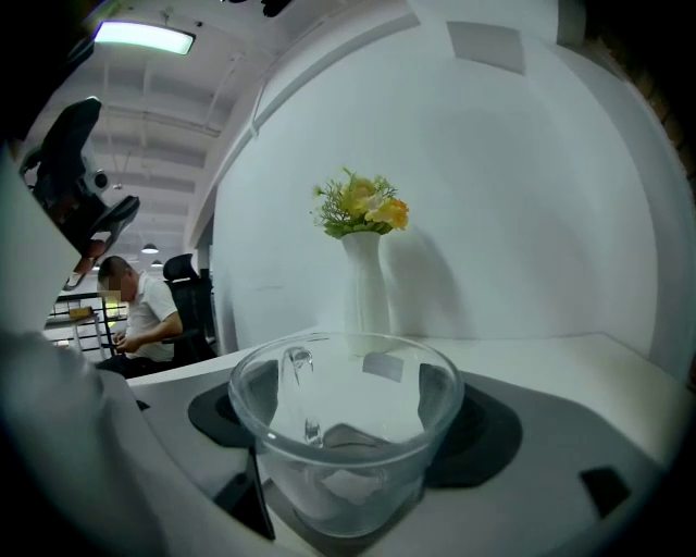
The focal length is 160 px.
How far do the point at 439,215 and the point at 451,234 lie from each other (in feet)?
0.167

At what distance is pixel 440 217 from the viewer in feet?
1.082

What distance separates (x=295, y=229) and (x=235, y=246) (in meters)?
0.717

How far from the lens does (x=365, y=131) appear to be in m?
0.423

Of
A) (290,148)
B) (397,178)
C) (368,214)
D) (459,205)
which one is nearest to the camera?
(368,214)

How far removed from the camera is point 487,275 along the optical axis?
280 millimetres

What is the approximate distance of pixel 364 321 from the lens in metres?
0.285

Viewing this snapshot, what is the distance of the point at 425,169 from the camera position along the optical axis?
1.112ft

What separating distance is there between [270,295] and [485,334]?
0.811 meters

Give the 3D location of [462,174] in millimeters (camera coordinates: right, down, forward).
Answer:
(261, -240, 292)

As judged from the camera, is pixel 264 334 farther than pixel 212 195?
No

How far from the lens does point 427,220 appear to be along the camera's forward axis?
347mm

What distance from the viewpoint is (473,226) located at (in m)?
0.292

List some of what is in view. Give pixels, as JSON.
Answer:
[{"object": "cup", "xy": [342, 435]}]

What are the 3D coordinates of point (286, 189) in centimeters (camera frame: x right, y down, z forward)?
(-27.5, -40.1, 65.2)

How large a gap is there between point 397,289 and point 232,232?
1.266 meters

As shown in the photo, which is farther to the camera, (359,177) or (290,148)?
(290,148)

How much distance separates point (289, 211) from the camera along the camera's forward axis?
636 mm
